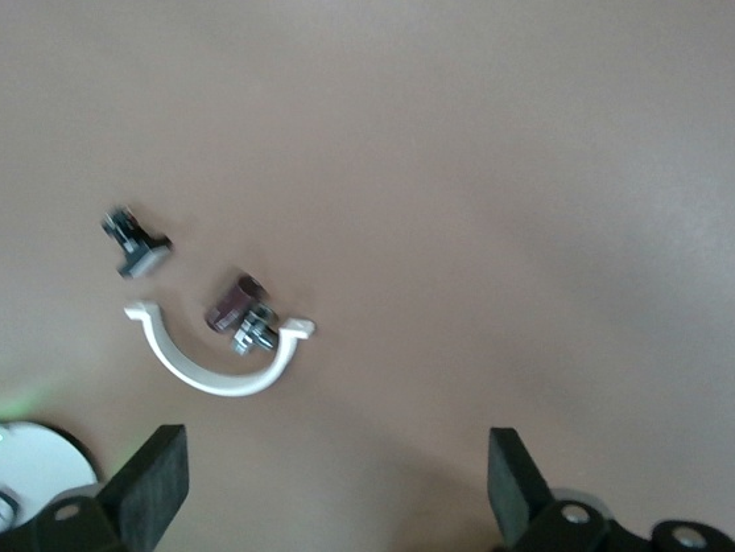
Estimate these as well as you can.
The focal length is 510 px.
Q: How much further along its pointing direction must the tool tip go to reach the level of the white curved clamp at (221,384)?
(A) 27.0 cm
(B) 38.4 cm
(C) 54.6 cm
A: (B)
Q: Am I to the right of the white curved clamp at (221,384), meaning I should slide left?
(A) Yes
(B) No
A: (A)
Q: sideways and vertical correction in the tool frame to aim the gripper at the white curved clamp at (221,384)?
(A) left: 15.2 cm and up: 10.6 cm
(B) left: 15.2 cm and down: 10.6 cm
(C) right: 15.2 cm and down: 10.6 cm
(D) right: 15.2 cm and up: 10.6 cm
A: (B)
